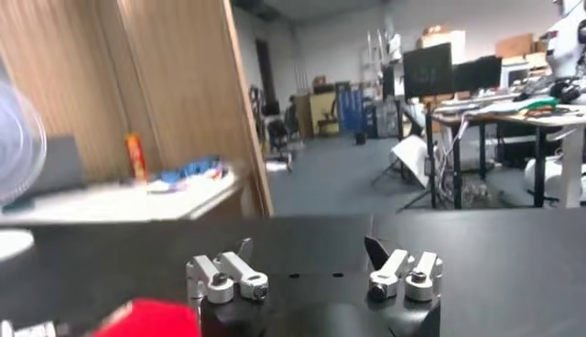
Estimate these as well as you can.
Does the spot at column 156, row 94 appear deeper in the image than the spot at column 216, row 200? True or false?
True.

Estimate depth: the spot at column 363, row 146. Use centimeters.
572 cm.

Can you see whether the spot at column 183, row 27 or the spot at column 413, row 64 is farther from the camera?
The spot at column 413, row 64.

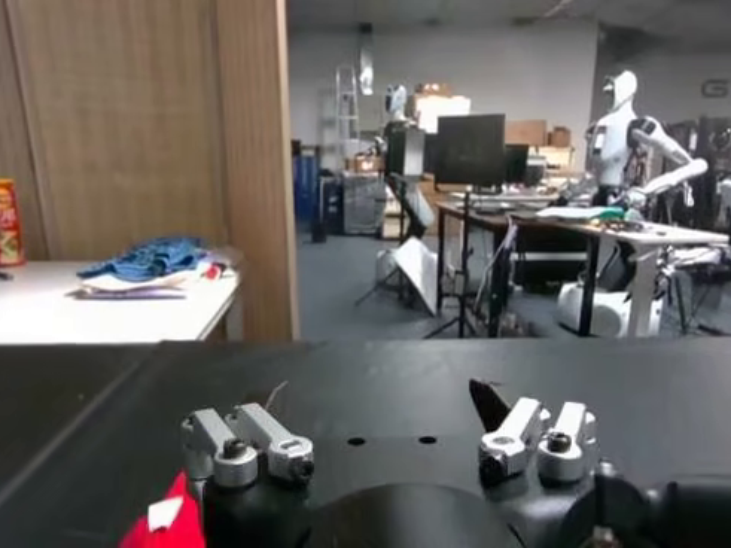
Does the spot at column 294, row 431 appear deeper in the image than the spot at column 725, row 82? True or false?
False.

Estimate depth: the spot at column 280, row 310. Use centimeters.
116 cm.

Can you see whether the spot at column 94, row 447 or the spot at column 88, row 85 is farther from the camera?
The spot at column 88, row 85.

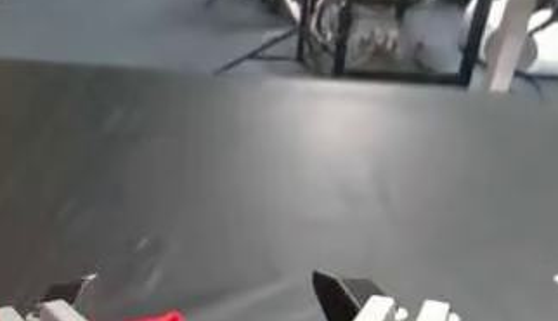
Does the spot at column 442, row 75 appear deeper in the image than the spot at column 291, row 288? True or false?
True.

Estimate depth: the spot at column 453, row 269. Use centimeters.
35 cm.

Can you see whether the spot at column 271, row 54 or the spot at column 25, row 306 is farther from the camera?
The spot at column 271, row 54.

